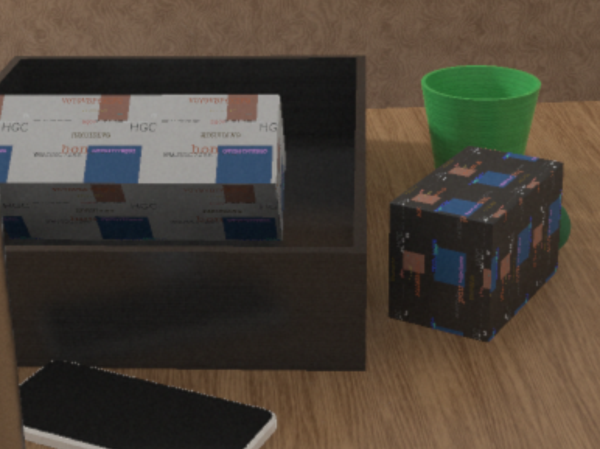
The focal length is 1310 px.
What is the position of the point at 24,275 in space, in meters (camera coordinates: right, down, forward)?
(-0.157, 0.029, 0.745)

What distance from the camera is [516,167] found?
840mm

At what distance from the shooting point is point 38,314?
0.755m

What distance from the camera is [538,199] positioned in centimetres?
81.8

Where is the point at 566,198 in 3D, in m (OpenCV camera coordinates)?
(0.202, -0.020, 0.997)

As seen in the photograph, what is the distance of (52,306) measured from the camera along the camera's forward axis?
752 millimetres

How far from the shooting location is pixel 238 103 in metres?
0.886

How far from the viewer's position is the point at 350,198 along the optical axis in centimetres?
99.5

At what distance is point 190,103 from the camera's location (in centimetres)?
88.8

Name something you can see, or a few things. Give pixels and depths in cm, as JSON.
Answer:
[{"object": "cup", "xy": [479, 115], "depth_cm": 97.0}, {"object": "box", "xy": [474, 241], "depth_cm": 76.8}]

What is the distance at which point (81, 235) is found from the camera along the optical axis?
3.034 ft
